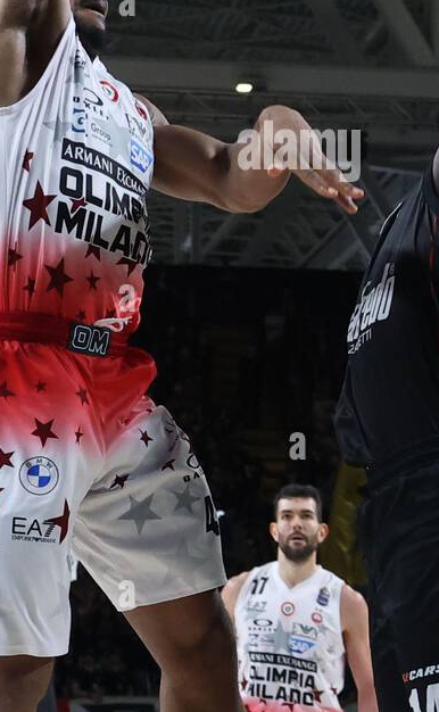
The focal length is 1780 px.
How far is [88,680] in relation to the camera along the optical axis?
15955 mm

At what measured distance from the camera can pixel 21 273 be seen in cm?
454

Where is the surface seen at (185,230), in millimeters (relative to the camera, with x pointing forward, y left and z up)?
(26563, 502, 1870)

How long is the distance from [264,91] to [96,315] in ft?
29.2

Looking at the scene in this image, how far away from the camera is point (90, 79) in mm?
4717

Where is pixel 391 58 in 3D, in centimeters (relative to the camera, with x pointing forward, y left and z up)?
(1726, -168, 291)

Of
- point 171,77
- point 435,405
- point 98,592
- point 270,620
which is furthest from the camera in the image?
point 98,592

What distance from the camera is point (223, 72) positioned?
43.4 ft

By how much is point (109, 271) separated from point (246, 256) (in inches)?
739

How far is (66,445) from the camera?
14.3 feet

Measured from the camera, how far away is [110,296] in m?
4.61

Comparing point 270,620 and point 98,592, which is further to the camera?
point 98,592

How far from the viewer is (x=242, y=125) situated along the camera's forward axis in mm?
14663

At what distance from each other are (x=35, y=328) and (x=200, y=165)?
79cm

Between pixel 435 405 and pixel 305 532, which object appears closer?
pixel 435 405

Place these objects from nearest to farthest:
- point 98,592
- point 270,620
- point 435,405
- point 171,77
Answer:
point 435,405, point 270,620, point 171,77, point 98,592

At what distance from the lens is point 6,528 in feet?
14.0

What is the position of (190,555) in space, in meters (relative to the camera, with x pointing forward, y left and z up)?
(4.42, 0.07, -0.48)

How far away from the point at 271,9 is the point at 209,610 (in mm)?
16287

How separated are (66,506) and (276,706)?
13.4ft

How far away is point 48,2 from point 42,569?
1431mm

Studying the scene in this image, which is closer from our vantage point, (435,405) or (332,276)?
(435,405)

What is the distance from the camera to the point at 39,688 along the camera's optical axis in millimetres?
4339
